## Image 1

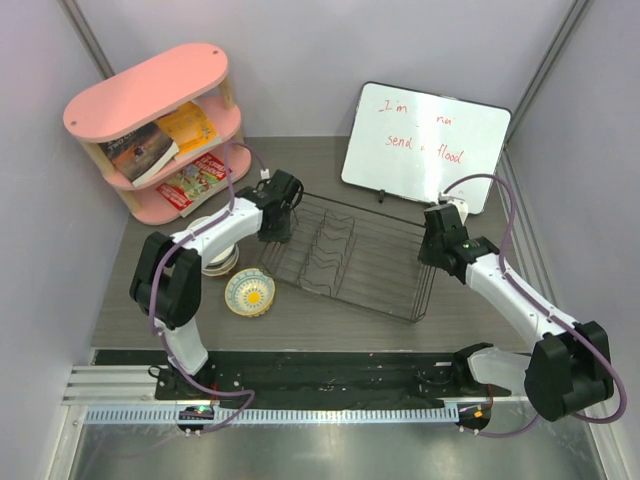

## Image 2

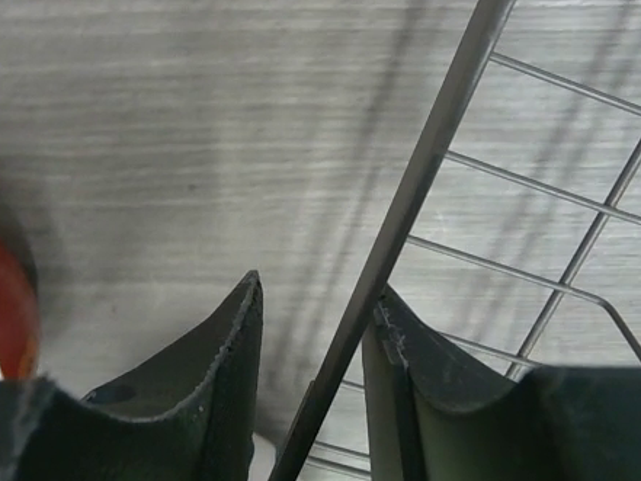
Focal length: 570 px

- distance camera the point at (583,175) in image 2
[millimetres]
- 198 mm.
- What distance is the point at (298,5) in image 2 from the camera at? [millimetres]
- 179 mm.
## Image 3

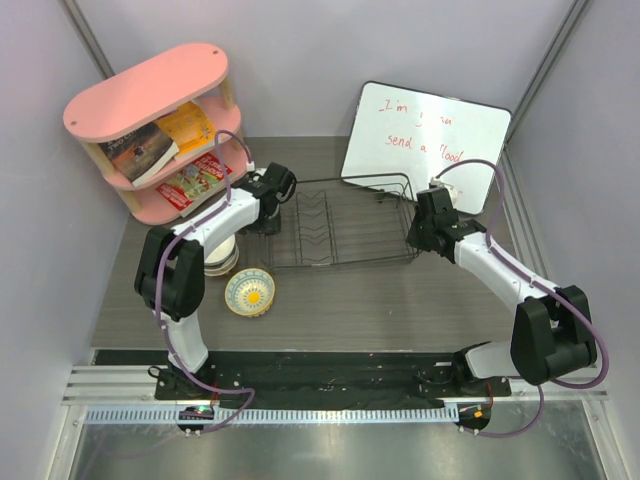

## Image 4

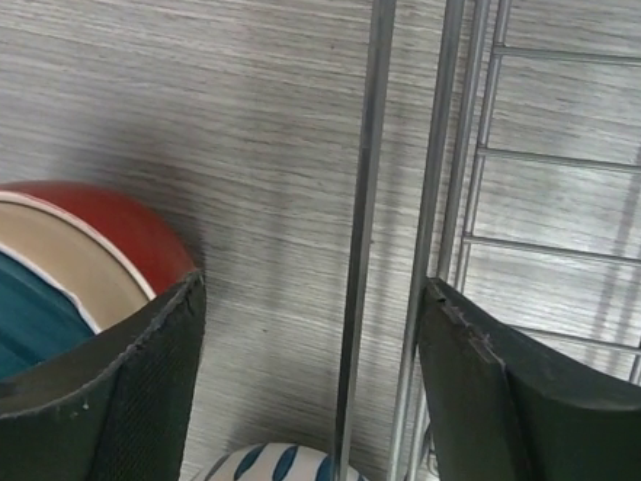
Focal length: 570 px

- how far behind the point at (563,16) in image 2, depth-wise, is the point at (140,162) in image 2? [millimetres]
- 30 mm.
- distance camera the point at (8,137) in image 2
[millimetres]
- 205 mm.
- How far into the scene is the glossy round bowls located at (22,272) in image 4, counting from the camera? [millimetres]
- 149 mm.
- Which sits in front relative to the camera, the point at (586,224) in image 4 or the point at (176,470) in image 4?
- The point at (176,470) in image 4.
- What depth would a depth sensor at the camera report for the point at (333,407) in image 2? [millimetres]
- 252 mm.
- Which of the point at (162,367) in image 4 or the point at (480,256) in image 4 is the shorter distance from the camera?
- The point at (162,367) in image 4.
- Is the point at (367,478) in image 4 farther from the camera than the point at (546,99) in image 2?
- Yep.
